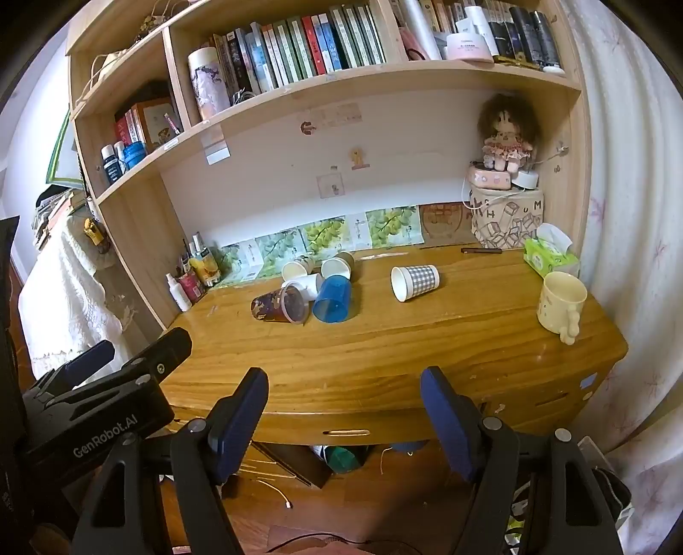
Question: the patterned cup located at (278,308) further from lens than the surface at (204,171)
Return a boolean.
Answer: False

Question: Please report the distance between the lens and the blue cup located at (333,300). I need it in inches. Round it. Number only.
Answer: 21

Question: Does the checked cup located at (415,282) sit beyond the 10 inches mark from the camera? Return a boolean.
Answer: True

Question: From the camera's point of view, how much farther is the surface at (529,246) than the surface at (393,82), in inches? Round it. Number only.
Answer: 5

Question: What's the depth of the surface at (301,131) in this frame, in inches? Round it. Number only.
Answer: 24

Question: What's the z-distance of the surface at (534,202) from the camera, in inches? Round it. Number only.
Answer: 20

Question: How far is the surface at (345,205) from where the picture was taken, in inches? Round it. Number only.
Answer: 29

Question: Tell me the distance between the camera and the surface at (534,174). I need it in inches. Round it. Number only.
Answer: 20

